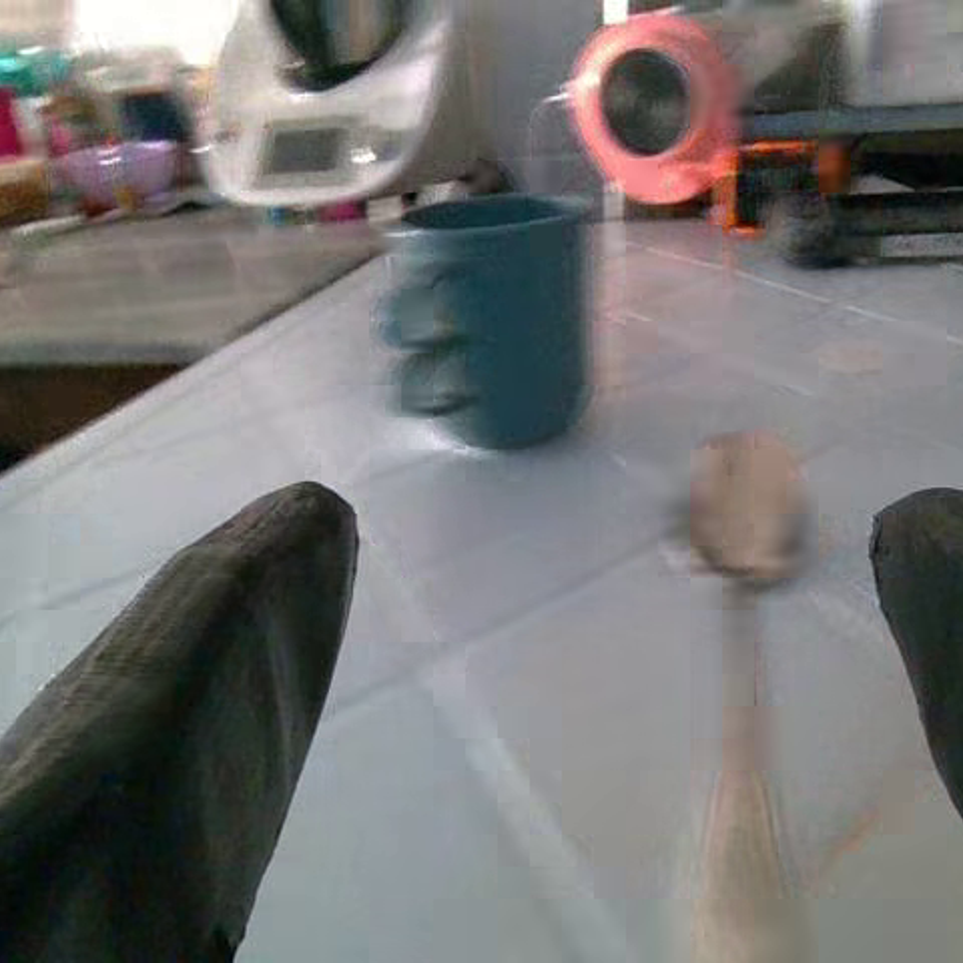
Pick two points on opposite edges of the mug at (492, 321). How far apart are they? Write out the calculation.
Real size ≈ 8.0 cm
Endpoints: (378, 324), (588, 320)
Size in pixels = sqrt((588 - 378)^2 + (324 - 320)^2) = 210 px
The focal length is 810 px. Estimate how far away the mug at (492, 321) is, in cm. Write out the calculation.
Depth = focal length * real size / size in pixels = 810 * 8.0 / 210 = 30.9 cm
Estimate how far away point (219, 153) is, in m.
0.902
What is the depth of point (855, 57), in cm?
65.8
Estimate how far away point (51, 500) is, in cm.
32.3
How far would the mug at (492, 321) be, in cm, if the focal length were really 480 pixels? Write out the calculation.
Depth = focal length * real size / size in pixels = 480 * 8.0 / 210 = 18.3 cm
